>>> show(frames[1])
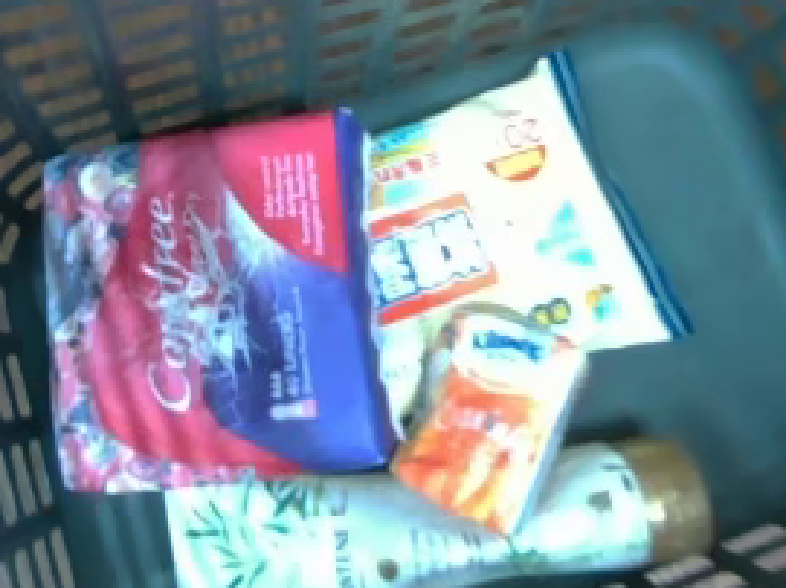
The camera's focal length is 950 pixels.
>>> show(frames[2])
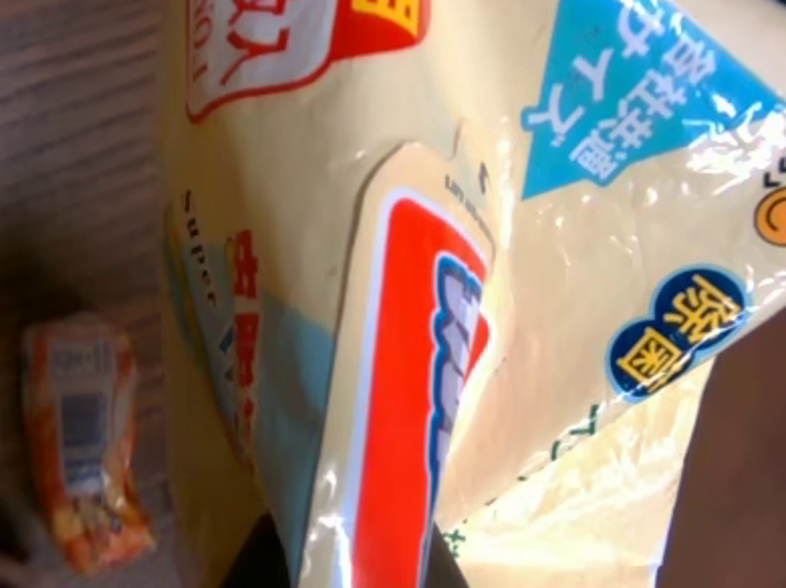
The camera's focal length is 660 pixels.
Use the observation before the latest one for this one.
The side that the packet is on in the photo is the left.
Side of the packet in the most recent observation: left.
